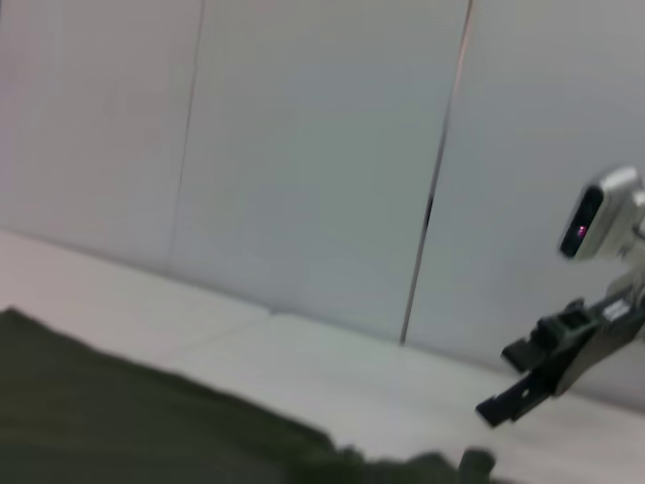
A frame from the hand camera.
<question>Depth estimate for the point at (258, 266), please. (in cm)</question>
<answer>91.6 cm</answer>
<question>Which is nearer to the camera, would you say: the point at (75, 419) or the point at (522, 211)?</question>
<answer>The point at (75, 419)</answer>
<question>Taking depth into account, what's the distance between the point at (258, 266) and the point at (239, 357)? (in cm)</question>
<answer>26.0 cm</answer>
